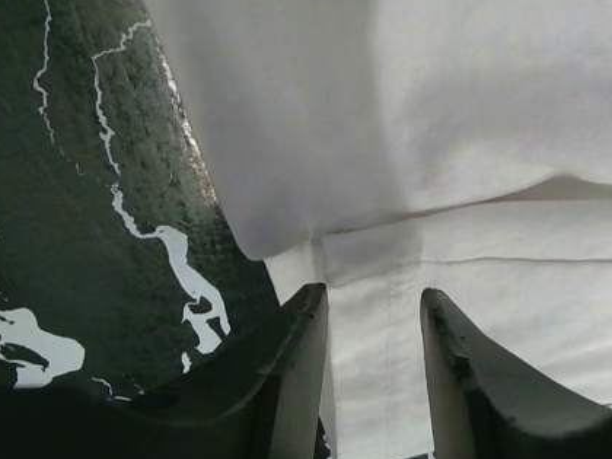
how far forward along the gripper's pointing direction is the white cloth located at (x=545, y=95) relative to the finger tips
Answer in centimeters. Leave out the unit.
3.1
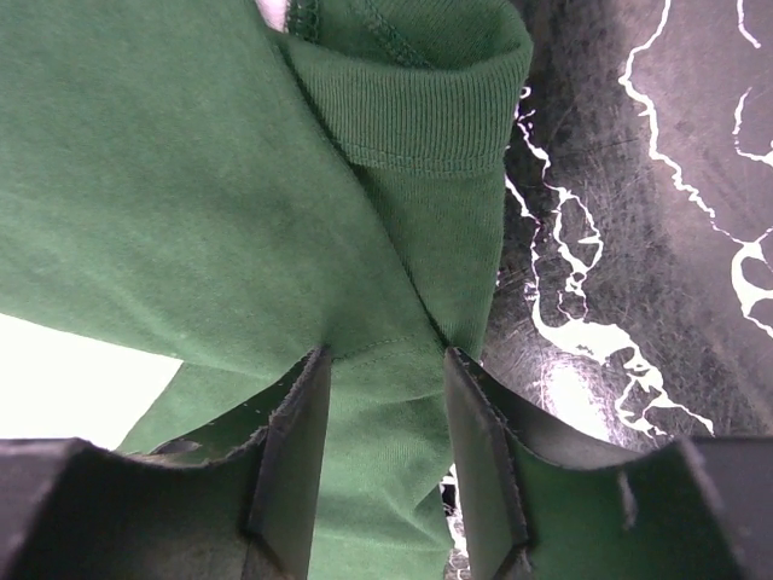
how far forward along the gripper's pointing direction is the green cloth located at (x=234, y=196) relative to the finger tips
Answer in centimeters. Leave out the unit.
1.9
